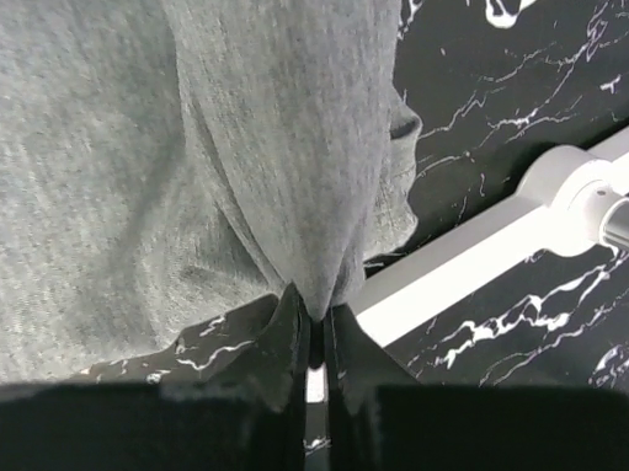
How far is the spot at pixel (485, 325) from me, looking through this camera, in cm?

30.3 cm.

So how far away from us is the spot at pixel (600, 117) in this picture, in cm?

28.0 cm.

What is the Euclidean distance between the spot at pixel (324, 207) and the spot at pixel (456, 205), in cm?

14.5 cm.

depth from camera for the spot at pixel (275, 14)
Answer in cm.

11.0 cm.

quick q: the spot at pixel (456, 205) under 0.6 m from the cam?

Yep.

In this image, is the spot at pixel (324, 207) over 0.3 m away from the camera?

Nope.

